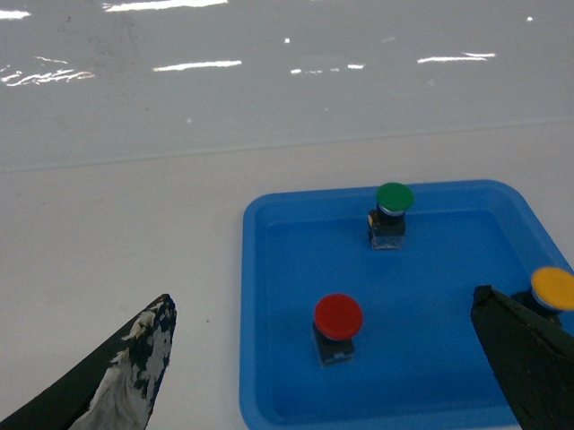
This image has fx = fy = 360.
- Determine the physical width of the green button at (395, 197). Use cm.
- 3.7cm
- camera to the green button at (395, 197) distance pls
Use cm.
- 35.9cm
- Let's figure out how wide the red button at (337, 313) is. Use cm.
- 3.7cm
